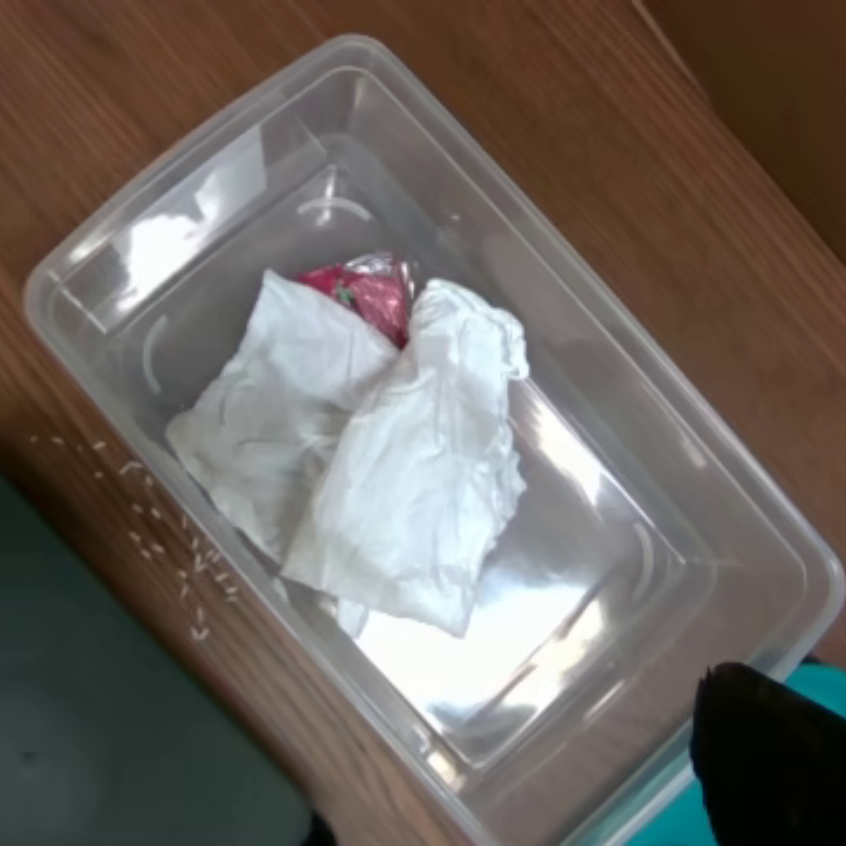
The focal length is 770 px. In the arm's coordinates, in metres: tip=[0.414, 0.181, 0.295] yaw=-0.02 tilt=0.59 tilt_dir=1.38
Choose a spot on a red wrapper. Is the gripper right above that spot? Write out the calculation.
Red wrapper: pixel (370, 283)
Where the gripper would land: (271, 570)
Gap right in the image ≈ 0.047 m
Gap up in the image ≈ 0.140 m
Image right, in the arm's axes = (cos(yaw), sin(yaw)) = (cos(-0.02), sin(-0.02)) = (1.000, -0.020)
Image up, in the arm's axes = (-sin(yaw), cos(yaw)) = (0.020, 1.000)
Move = gap right * image right + gap up * image up = 0.047 * (1.000, -0.020) + 0.140 * (0.020, 1.000) = (0.050, 0.139) m
New position = tip + move = (0.414, 0.181) + (0.050, 0.139) = (0.464, 0.320) m
Length of the move = sqrt(0.050^2 + 0.139^2) = 0.148 m
Lined up (within 0.02 m)? 0.148 >= 0.02, so no
